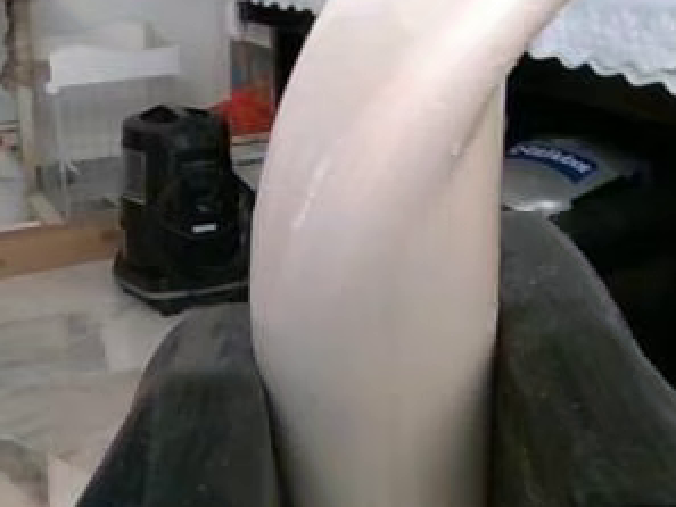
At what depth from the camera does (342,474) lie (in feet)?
0.247

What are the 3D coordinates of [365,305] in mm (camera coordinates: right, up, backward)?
(2, -4, -69)

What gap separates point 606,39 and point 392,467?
4.087 feet

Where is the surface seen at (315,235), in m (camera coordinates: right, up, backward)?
(-0.002, 0.001, -0.068)

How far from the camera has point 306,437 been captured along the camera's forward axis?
2.95 inches

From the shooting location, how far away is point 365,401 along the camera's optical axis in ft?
0.235

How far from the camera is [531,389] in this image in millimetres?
68

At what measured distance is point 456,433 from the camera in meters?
0.074

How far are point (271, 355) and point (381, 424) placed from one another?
0.011 meters

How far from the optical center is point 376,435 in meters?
0.073

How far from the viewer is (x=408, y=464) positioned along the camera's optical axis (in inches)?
2.93

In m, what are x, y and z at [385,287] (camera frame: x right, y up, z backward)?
(0.003, -0.003, -0.069)

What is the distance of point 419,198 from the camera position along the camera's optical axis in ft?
0.220

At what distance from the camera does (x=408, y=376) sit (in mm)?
71
